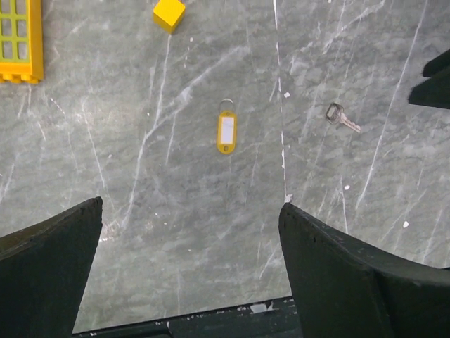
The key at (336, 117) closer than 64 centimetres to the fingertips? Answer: Yes
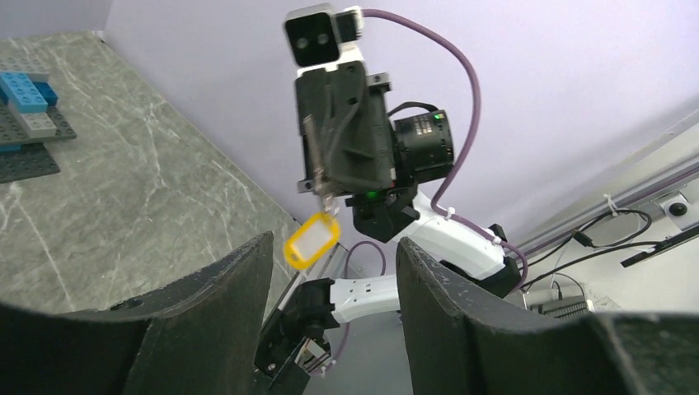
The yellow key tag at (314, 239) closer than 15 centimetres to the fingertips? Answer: Yes
